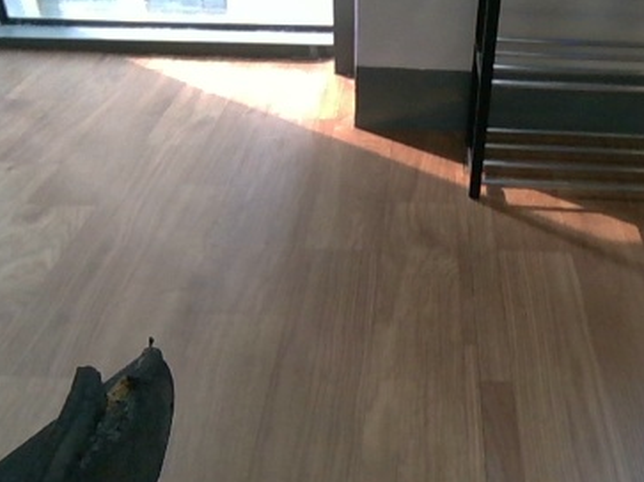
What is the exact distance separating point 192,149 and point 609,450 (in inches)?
33.39

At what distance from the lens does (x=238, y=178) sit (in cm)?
115.6

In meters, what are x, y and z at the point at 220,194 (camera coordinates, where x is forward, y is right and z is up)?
(1.115, -0.154, 0.073)

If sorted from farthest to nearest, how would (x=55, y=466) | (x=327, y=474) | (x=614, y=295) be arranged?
(x=614, y=295) → (x=327, y=474) → (x=55, y=466)

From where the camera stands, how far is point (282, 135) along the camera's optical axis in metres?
1.277

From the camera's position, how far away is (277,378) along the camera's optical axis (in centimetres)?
78.3

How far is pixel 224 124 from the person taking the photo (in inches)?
52.16

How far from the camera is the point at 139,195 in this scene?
44.28 inches

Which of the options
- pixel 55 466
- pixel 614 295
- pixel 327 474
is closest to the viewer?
pixel 55 466

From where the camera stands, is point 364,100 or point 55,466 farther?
point 364,100

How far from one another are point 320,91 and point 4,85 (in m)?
0.675

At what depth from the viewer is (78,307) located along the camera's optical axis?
90.7cm

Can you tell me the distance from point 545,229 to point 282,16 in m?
0.920

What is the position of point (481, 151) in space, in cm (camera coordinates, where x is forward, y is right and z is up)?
(106.6, 24.5, 13.7)

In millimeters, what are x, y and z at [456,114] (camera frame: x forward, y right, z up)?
(1227, 238, 223)

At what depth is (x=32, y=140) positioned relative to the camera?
131.0 cm

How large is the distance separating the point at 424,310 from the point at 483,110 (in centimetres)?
35.7

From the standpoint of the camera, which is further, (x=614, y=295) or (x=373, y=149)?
(x=373, y=149)

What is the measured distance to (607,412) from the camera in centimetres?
70.9

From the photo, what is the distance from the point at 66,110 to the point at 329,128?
52.5 cm

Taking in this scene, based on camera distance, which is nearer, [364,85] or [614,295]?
[614,295]

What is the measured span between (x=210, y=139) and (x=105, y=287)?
42.8 cm

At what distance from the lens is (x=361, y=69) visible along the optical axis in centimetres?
122.5
